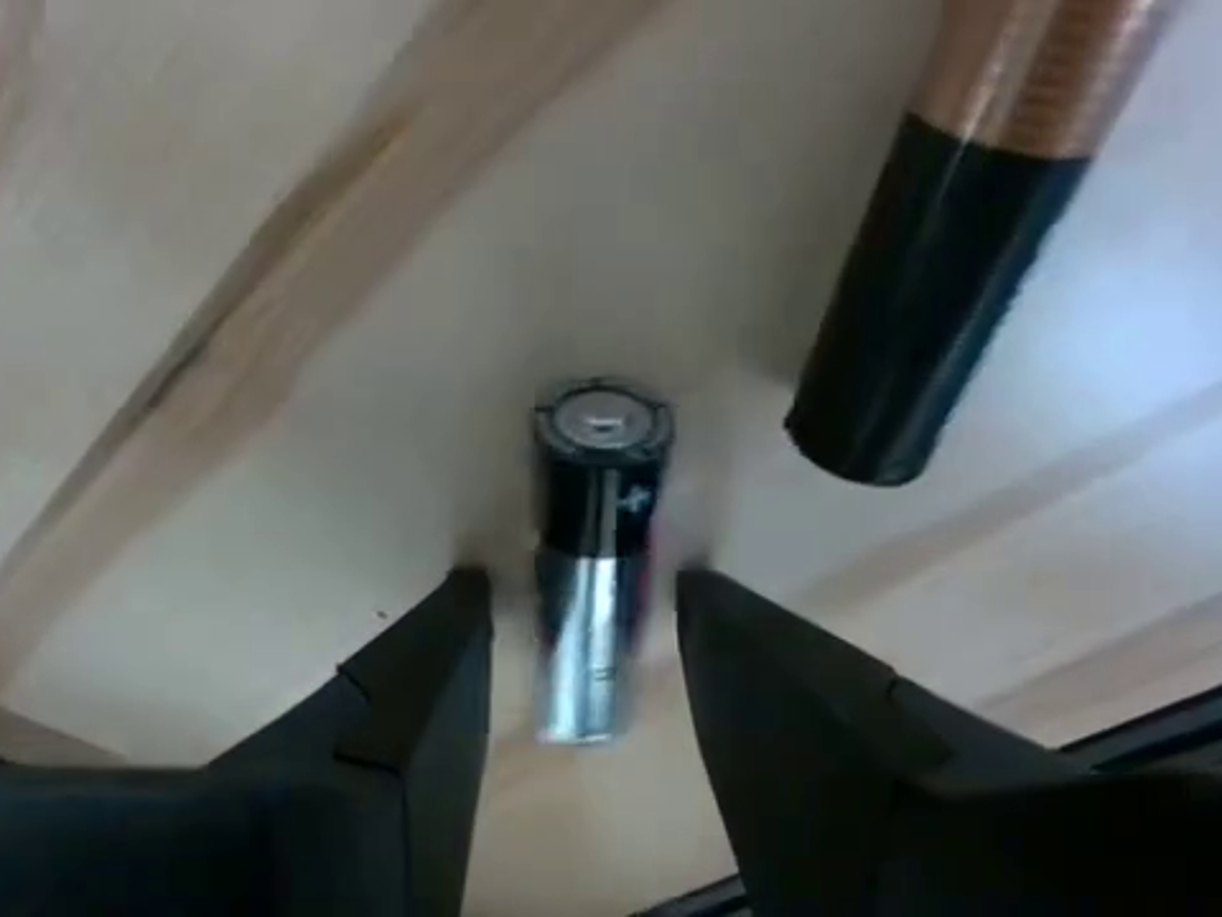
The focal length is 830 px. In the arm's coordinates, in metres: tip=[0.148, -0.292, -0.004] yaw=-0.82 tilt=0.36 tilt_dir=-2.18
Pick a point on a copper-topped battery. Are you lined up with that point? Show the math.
Copper-topped battery: pixel (1034, 59)
Going straight down, the gripper lands at: (577, 612)
Gap right in the picture ≈ 0.027 m
Gap up in the picture ≈ 0.070 m
Picture right, in the arm's axes = (cos(yaw), sin(yaw)) = (cos(-0.82), sin(-0.82)) = (0.682, -0.731)
Picture up, in the arm's axes = (-sin(yaw), cos(yaw)) = (0.731, 0.682)
Move = gap right · picture right + gap up · picture up = 0.027 · (0.682, -0.731) + 0.070 · (0.731, 0.682) = (0.070, 0.028) m
Goal = tip + move = (0.148, -0.292) + (0.070, 0.028) = (0.218, -0.264) m
Length of the move = √(0.070² + 0.028²) = 0.075 m
Lined up (within 0.02 m)? 0.075 ≥ 0.02, so no
